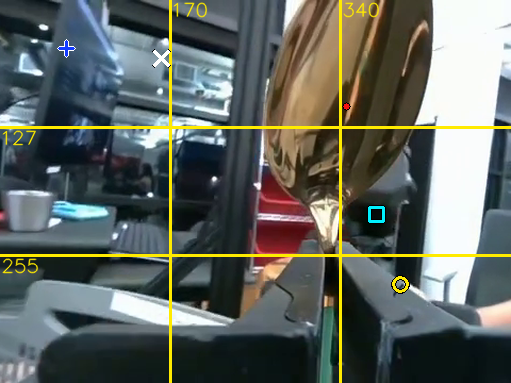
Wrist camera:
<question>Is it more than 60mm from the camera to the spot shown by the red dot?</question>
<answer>Yes.</answer>
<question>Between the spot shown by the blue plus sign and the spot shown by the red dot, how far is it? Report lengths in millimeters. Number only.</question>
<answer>748</answer>
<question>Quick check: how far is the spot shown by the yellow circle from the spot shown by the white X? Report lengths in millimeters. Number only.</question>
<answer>3693</answer>
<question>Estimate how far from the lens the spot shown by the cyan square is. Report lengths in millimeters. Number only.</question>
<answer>345</answer>
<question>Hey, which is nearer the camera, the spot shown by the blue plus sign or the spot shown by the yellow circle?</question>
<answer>spot shown by the yellow circle</answer>
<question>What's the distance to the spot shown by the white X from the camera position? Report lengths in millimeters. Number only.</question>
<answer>3405</answer>
